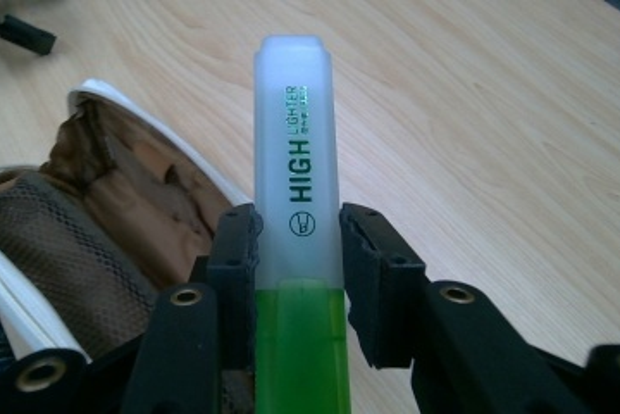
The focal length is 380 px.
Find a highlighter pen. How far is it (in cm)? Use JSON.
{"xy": [300, 306], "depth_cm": 9.0}
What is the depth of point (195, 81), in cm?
33.5
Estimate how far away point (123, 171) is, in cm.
27.1
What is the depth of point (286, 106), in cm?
11.4
